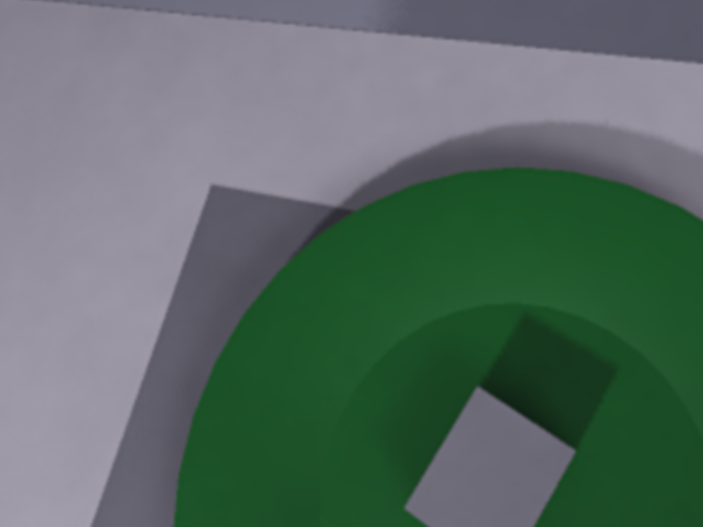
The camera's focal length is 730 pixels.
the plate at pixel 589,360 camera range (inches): 10.4
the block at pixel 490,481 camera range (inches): 9.7
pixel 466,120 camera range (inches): 12.1
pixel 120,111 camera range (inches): 14.1
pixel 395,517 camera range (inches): 10.7
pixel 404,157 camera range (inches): 12.2
